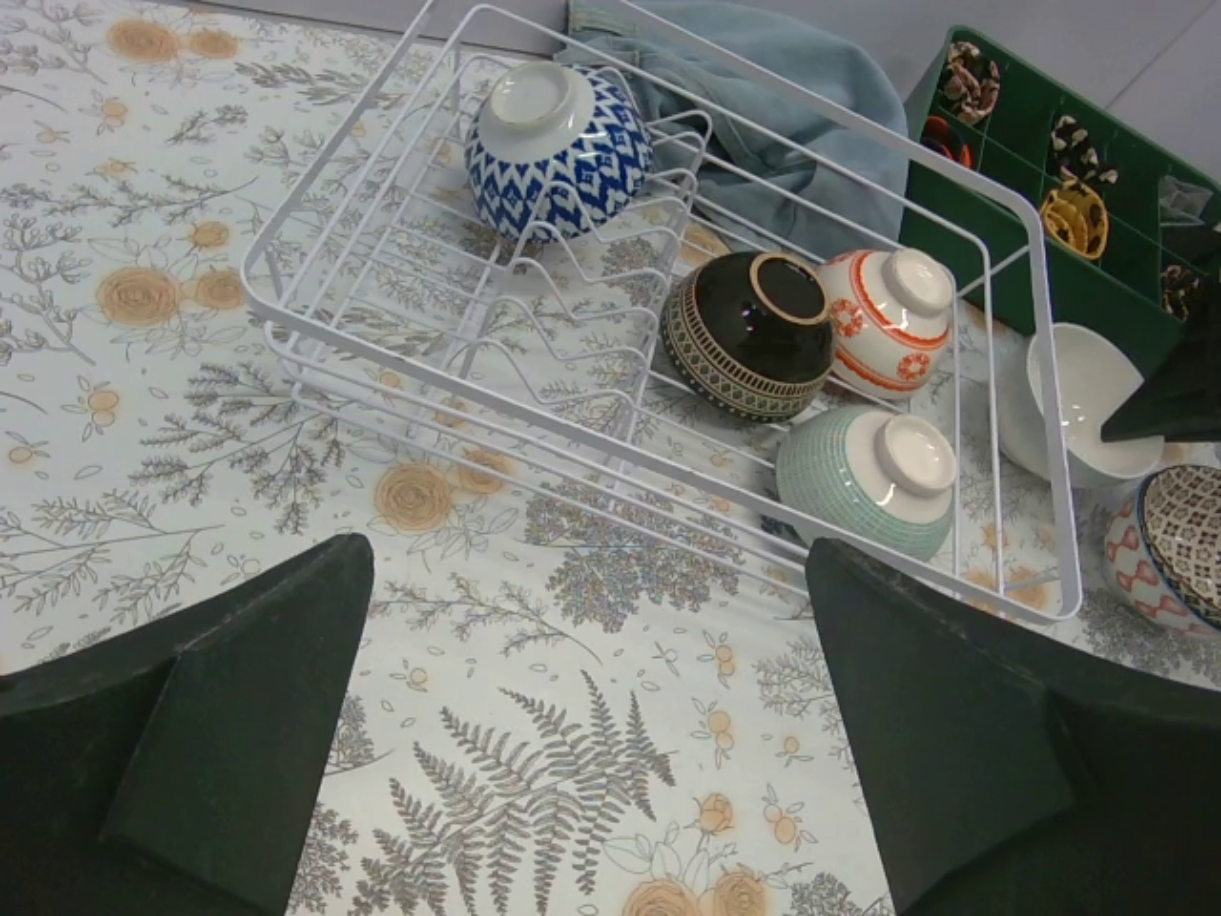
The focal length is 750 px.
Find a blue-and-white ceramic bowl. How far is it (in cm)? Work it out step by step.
Position in the image: (561, 123)
Edge pixels: (465, 151), (650, 145)
Apparent size = √((650 − 465)² + (151 − 145)²) = 185 px
Actual size ≈ 10.7 cm
Distance from the camera = focal length × actual size ÷ apparent size = 750 × 10.7 ÷ 185 = 43.4 cm
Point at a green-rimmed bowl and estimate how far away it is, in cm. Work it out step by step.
Position in the image: (870, 472)
Edge pixels: (789, 437), (950, 501)
Apparent size = √((950 − 789)² + (501 − 437)²) = 173 px
Actual size ≈ 9.4 cm
Distance from the camera = focal length × actual size ÷ apparent size = 750 × 9.4 ÷ 173 = 40.8 cm
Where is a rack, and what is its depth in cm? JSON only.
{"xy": [468, 344], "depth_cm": 44.5}
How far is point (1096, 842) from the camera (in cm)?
6.6
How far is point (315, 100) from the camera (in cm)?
49.6
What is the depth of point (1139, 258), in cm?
62.3
